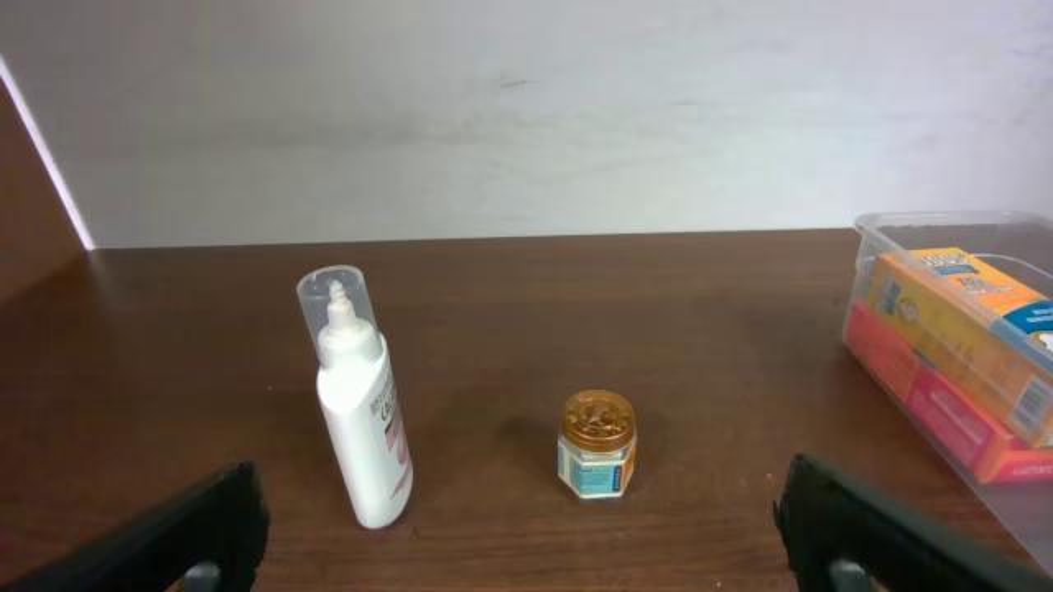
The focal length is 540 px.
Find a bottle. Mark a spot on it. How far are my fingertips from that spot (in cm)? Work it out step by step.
Where the fingertips would meet: at (523, 486), depth ≈ 9.5 cm
Bottle: at (356, 383), depth ≈ 24.0 cm
Forward = object depth - fingertip depth = 24.0 - 9.5 = 14.5 cm
Right of the fingertips ≈ -7.7 cm
Down from the fingertips ≈ 0.5 cm
Total distance = sqrt(forward^2 + right^2 + down^2) = sqrt(14.5^2 + (-7.7)^2 + 0.5^2) = 16.4 cm
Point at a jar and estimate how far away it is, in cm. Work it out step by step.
Location: (598, 433)
Edges: (597, 390), (597, 499)
Span in pixels = 499 - 390 = 109 px
Real span ≈ 6.0 cm
Depth = focal length * real span / span in pixels = 540 * 6.0 / 109 = 29.7 cm
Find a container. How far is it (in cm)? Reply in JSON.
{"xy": [948, 339], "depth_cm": 31.1}
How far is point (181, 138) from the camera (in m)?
0.58
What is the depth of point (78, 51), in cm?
54.2
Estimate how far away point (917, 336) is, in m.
0.34
